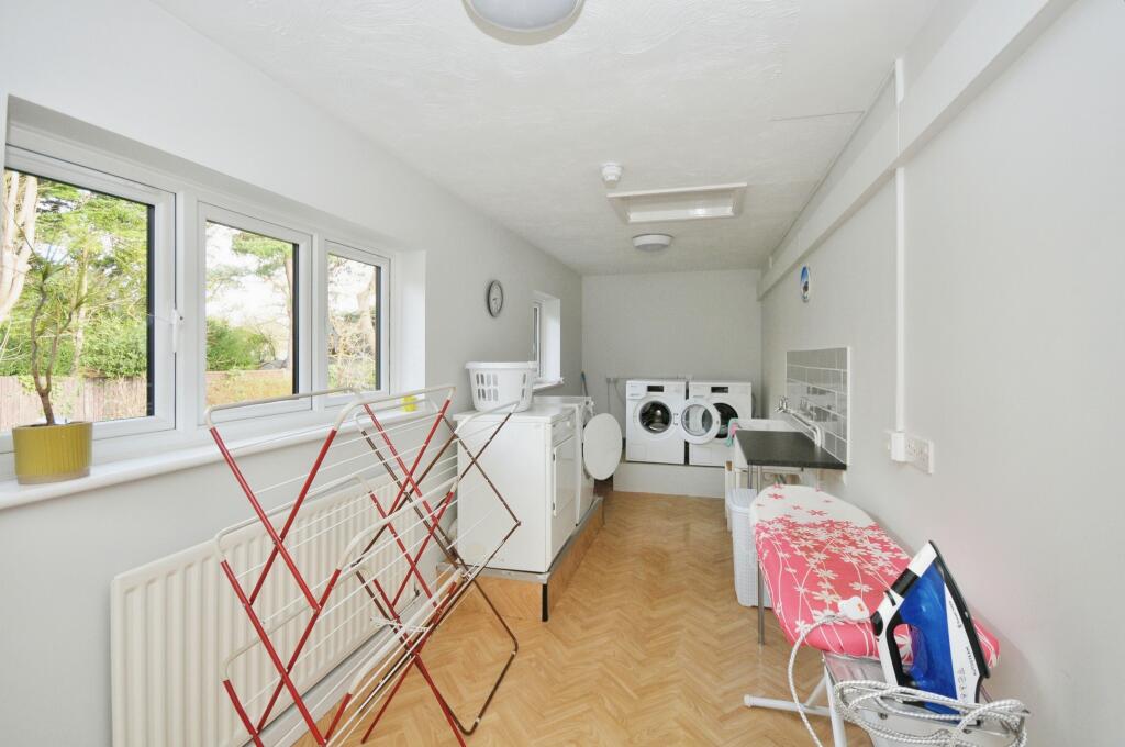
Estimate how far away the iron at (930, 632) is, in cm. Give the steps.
Opposite edges: (924, 543), (975, 704)
Physical span across the view ≈ 31.8 cm
Apparent span = √((975 - 924)² + (704 - 543)²) = 169 px
Focal length ≈ 470 px
Distance = focal length · physical span / apparent span = 470 · 31.8 / 169 = 88.4 cm
